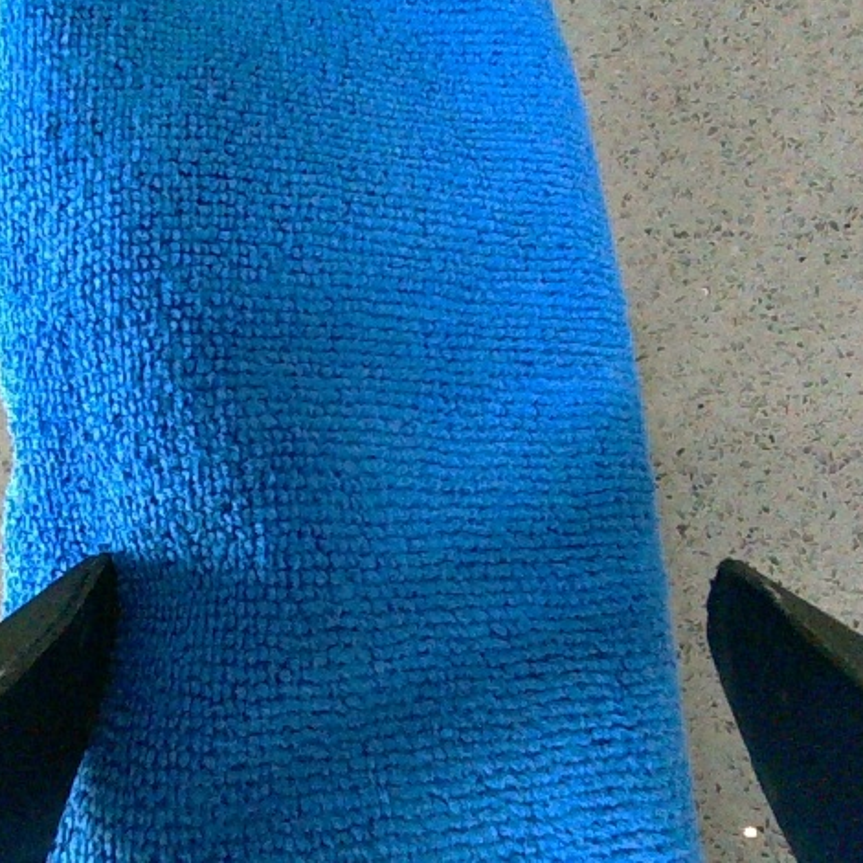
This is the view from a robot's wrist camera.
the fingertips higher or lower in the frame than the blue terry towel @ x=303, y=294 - lower
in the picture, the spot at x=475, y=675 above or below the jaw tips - below
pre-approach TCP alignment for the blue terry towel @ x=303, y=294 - left 1.3 centimetres, up 3.5 centimetres
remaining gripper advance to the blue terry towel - 2.0 centimetres
